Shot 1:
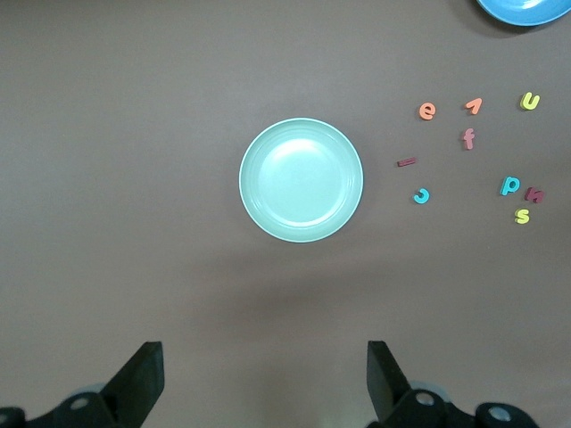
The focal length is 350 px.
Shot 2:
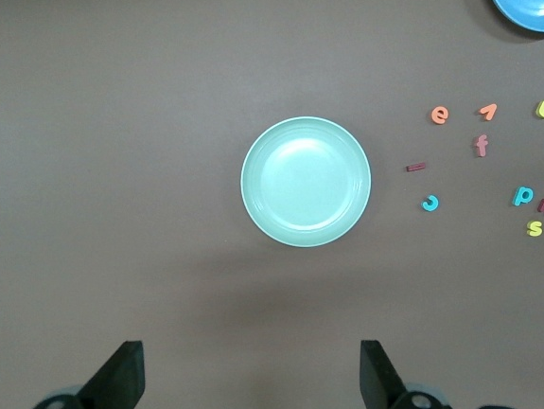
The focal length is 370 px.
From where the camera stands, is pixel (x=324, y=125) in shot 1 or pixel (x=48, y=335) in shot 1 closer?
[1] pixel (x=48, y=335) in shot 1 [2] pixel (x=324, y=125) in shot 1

[2] pixel (x=324, y=125) in shot 1

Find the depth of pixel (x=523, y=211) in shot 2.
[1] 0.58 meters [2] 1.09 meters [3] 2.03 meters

[1] 0.58 meters

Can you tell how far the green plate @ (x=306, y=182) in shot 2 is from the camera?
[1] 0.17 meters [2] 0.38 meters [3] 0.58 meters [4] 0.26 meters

[3] 0.58 meters

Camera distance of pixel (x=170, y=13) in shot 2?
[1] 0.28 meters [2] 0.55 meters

[2] 0.55 meters

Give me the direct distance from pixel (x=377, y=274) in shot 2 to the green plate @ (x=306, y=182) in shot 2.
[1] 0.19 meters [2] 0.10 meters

[1] 0.19 meters

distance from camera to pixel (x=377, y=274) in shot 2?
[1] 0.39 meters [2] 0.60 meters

[2] 0.60 meters

